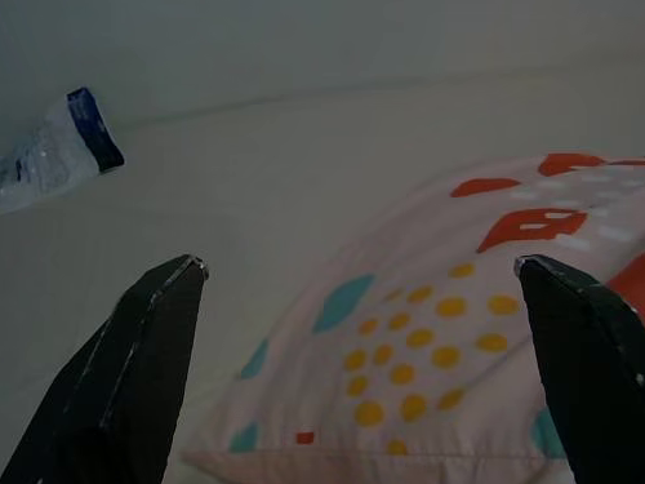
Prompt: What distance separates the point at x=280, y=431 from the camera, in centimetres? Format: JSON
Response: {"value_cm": 40.9}

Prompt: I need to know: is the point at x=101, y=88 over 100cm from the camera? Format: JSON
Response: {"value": false}

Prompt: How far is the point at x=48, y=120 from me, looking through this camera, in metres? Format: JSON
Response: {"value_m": 0.854}

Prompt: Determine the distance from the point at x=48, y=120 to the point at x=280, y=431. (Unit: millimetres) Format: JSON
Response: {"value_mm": 698}

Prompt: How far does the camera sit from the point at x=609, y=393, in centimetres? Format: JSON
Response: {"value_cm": 8.0}

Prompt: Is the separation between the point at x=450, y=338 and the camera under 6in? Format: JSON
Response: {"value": false}

